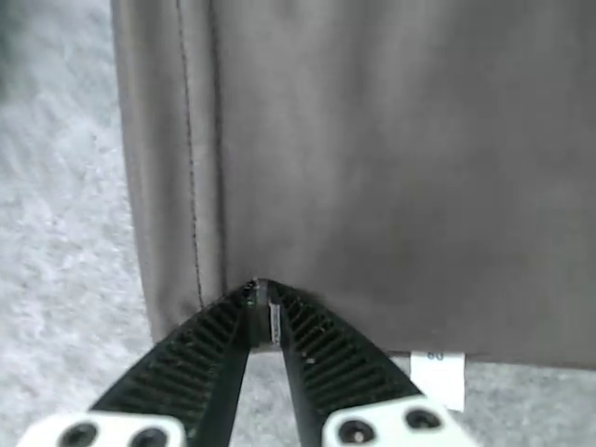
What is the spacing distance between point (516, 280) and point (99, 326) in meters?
0.120

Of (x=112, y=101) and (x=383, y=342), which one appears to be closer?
(x=112, y=101)

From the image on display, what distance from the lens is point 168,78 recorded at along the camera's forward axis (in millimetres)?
97

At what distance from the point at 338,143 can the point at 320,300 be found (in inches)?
1.80

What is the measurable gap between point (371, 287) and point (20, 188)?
0.097 m

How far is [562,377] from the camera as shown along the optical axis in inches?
5.21

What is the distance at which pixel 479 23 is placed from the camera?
0.095m

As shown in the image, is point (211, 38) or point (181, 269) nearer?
point (211, 38)

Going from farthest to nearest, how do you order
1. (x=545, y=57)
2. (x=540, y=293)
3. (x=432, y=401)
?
1. (x=540, y=293)
2. (x=545, y=57)
3. (x=432, y=401)

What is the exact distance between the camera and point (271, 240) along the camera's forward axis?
0.376ft

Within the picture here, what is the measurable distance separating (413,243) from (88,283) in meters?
0.091

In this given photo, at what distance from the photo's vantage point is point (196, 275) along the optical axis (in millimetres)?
116

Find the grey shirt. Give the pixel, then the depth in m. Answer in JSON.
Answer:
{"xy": [391, 167], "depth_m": 0.107}

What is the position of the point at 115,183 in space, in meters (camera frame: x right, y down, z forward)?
(-0.044, -0.009, 0.108)

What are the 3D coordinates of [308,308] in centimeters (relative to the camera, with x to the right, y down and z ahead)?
(0.5, 2.3, 10.8)

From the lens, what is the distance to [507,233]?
0.371 feet

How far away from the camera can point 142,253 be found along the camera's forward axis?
0.114 meters

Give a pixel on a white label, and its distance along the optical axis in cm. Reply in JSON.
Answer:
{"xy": [435, 372], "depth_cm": 13.0}

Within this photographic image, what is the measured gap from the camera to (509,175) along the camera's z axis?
0.353 feet
